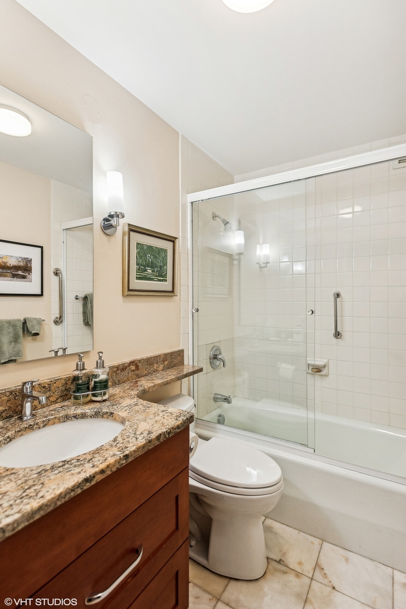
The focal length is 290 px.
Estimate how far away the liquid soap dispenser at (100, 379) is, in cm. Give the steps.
Edge pixels: (99, 351), (99, 401)
True size ≈ 21.5 cm
Size in pixels = 401 − 351 = 50 px
Depth = focal length × true size ÷ size in pixels = 290 × 21.5 ÷ 50 = 124.7 cm
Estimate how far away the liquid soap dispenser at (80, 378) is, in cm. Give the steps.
Edge pixels: (81, 353), (81, 404)
True size ≈ 21.4 cm
Size in pixels = 404 − 353 = 51 px
Depth = focal length × true size ÷ size in pixels = 290 × 21.4 ÷ 51 = 121.7 cm
